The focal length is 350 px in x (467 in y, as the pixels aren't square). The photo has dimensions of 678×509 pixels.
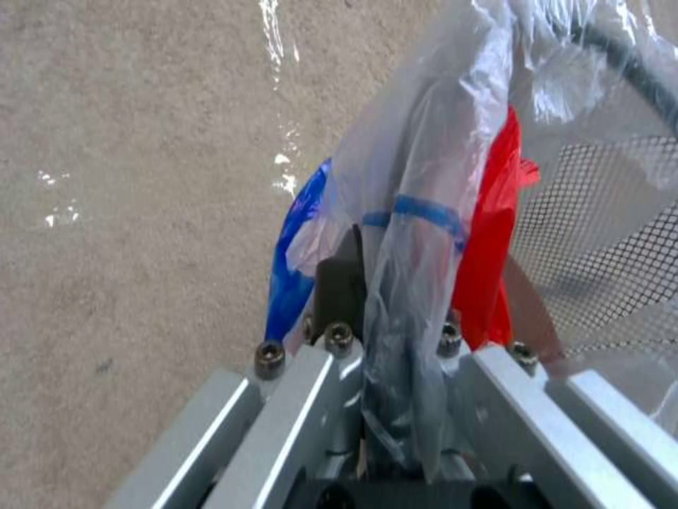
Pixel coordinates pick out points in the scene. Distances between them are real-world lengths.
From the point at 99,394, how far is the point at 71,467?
0.157ft

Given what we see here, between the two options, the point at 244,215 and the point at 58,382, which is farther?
the point at 244,215

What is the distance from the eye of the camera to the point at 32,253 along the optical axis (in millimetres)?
315

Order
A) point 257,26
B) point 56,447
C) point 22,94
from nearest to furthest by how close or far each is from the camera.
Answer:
point 56,447 < point 22,94 < point 257,26

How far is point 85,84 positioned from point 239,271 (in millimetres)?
213

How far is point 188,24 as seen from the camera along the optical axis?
411mm

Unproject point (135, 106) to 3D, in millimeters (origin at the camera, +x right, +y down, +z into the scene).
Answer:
(-219, -119, 371)

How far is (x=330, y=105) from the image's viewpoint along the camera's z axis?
1.560 feet

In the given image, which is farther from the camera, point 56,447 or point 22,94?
point 22,94

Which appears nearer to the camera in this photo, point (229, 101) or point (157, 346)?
point (157, 346)

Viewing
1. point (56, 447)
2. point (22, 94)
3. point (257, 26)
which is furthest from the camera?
point (257, 26)

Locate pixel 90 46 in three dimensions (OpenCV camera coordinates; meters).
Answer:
(-0.263, -0.165, 0.363)

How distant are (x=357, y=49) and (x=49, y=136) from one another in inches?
15.16

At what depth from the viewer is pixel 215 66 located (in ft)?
1.363

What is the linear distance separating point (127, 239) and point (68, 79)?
137mm

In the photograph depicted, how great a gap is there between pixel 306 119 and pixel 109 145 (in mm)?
224

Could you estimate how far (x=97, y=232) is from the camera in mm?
337

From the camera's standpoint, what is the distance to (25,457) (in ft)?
0.954

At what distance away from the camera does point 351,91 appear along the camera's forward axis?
0.495 m

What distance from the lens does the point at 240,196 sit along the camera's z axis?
1.314ft

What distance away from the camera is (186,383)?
348mm

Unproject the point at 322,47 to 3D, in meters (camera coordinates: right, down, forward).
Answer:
(-0.023, -0.218, 0.485)

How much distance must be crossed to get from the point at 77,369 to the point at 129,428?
6.2 centimetres
